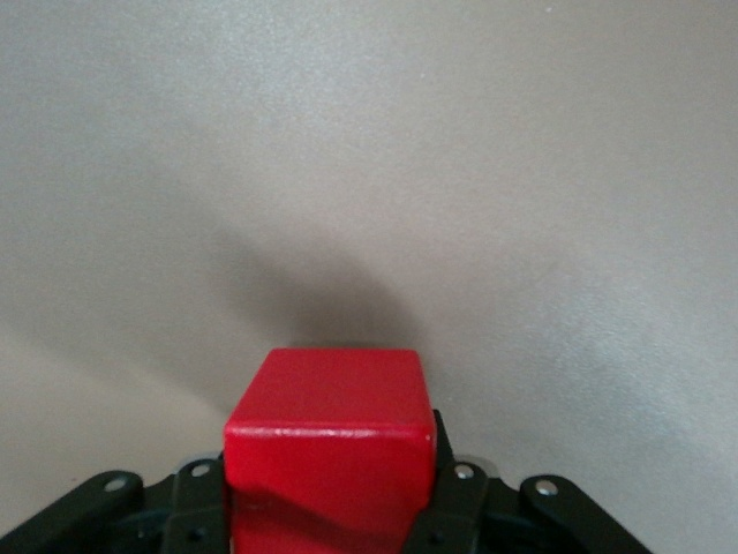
Looking at this photo, what's the depth of the red block seen at (331, 436)?
10.2 centimeters
At what distance from the camera does the point at (45, 83) appear?
15.2 centimeters
For the point at (103, 21) and the point at (362, 429), how much farther from the camera is the first?
4.5 centimeters
How far is the red block seen at (331, 436) away from the point at (362, 429)?
0.7 centimeters
